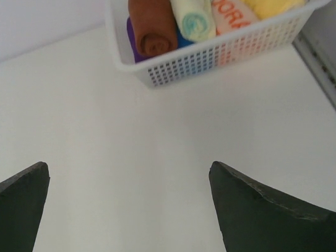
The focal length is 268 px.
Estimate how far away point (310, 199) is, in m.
0.339
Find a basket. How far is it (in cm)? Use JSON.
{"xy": [214, 55], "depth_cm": 45.6}
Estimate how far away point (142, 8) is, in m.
0.473
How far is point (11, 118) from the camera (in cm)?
61.7
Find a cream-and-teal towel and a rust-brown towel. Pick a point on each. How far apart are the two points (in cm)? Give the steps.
Cream-and-teal towel: pixel (192, 12), depth ~ 42.9 cm
Rust-brown towel: pixel (151, 19), depth ~ 44.8 cm
Gap across the image ~ 6.5 cm
Depth gap = 44.8 - 42.9 = 1.9 cm
Distance = sqrt(gap across the image**2 + depth gap**2) = sqrt(6.5**2 + 1.9**2) = 6.8 cm
